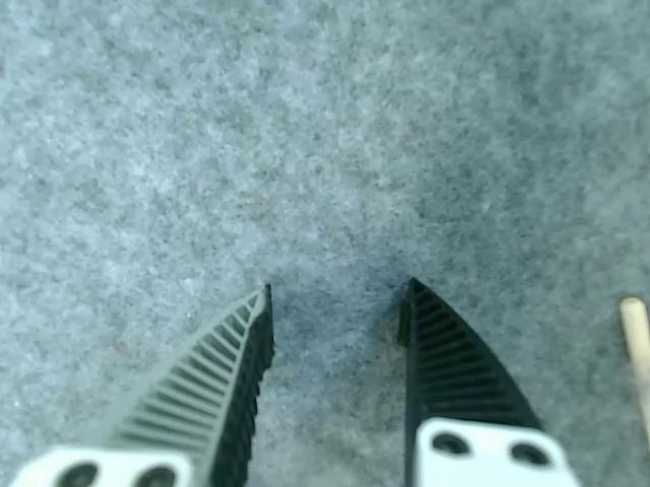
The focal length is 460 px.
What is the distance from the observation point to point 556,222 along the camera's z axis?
0.114 metres

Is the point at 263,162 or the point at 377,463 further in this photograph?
the point at 377,463

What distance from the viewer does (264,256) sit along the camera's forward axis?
116mm

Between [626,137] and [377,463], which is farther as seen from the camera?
[377,463]

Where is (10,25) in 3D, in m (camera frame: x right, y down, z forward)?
(-0.073, -0.050, 0.105)

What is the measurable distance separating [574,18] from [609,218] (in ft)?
0.157

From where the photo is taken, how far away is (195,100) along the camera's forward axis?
0.108m

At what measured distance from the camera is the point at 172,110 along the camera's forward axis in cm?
10.9

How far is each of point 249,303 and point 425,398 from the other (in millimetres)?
50

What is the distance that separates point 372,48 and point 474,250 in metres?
0.054

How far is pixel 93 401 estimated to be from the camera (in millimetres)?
130

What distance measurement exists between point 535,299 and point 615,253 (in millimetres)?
23

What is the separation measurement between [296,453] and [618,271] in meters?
0.100

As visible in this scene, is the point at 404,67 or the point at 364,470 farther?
the point at 364,470

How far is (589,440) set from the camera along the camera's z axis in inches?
5.36

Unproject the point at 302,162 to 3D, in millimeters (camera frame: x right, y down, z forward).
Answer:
(-6, -20, 109)

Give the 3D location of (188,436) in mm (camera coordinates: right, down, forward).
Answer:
(-23, 32, 77)

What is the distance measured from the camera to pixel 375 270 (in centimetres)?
11.6

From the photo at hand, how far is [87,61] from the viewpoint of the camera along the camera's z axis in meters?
0.107

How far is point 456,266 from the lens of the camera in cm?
11.7
